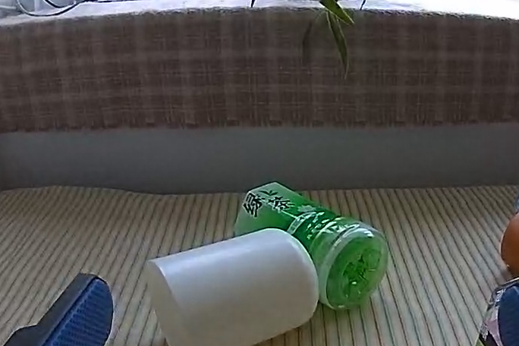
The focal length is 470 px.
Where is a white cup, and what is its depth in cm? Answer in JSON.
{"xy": [221, 297], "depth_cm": 24.9}
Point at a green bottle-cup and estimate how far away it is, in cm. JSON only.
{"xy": [347, 253], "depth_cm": 29.9}
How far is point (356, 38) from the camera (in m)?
0.482
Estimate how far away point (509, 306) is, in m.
0.096
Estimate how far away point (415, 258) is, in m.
0.383
